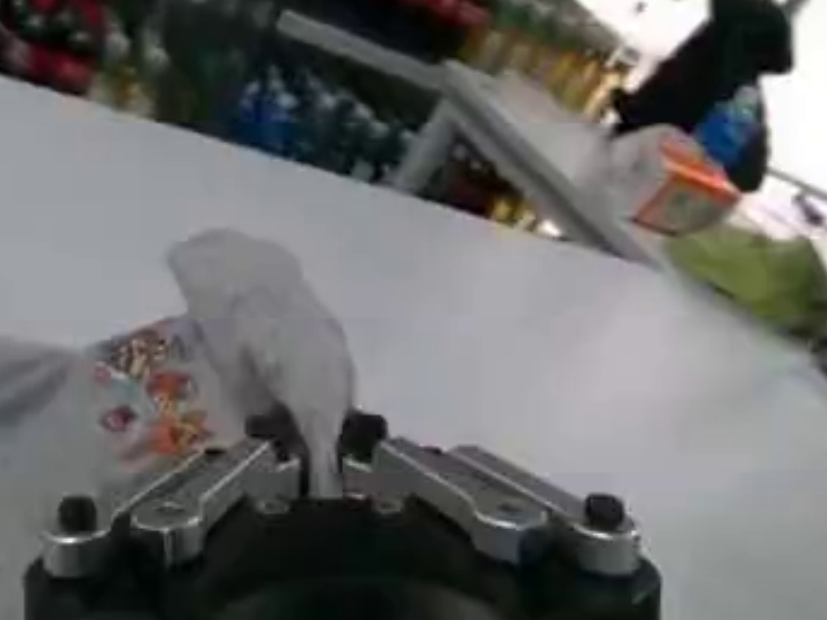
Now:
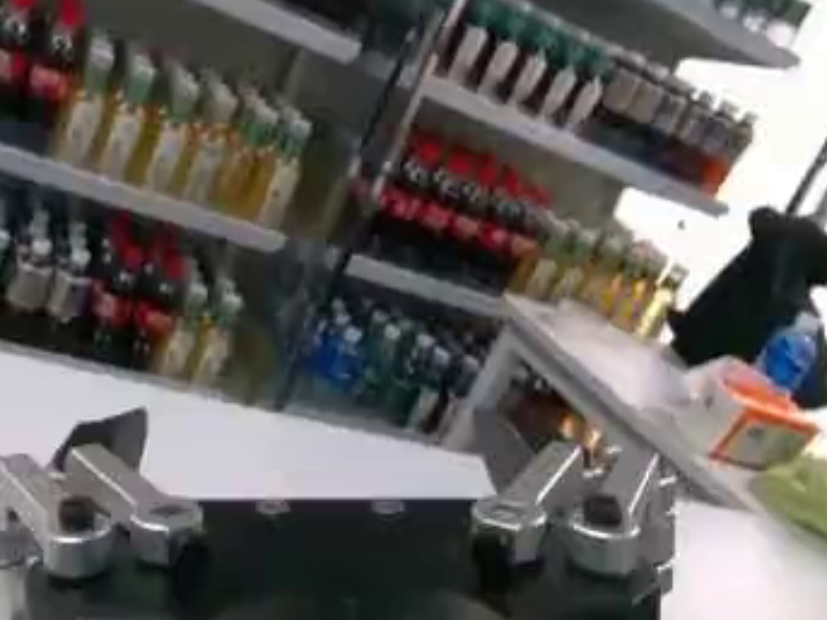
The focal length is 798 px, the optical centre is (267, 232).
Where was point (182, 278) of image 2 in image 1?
[101, 27]
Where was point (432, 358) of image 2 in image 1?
[369, 130]
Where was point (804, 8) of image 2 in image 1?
out of view
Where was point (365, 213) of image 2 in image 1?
out of view
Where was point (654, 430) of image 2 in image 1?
[579, 195]
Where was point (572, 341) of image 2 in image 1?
[510, 110]
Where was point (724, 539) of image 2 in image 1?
[630, 288]
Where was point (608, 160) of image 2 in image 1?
out of view
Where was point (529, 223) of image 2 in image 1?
out of view
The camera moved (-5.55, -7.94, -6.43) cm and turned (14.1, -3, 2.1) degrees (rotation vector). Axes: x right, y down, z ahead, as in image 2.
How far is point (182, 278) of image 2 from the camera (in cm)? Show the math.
Same point in image 1: (101, 27)
Lens distortion: small
Corrected for the turn = (101, 27) rotated by (-14.1, 3, -2.1) degrees = (145, 234)
Parallax in y = 234 - 278 = -44 px
Pixels from centre = 234 - 232 = 2 px
Depth = (focal length × move down - pixels from centre × move ahead) / parallax = (798 × (-7.94) - 2 × (-6.43)) / (-44) = (-6336.12 - (-12.86)) / (-44) = -6323.26 / (-44) = 143.7 cm
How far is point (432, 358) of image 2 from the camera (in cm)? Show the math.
Same point in image 1: (369, 130)
Lens distortion: small
Corrected for the turn = (369, 130) rotated by (-14.1, 3, -2.1) degrees = (412, 323)
Parallax in y = 323 - 358 = -35 px
Pixels from centre = 323 - 232 = 91 px
Depth = (focal length × move down - pixels from centre × move ahead) / parallax = (798 × (-7.94) - 91 × (-6.43)) / (-35) = (-6336.12 - (-585.13)) / (-35) = -5750.99 / (-35) = 164.3 cm
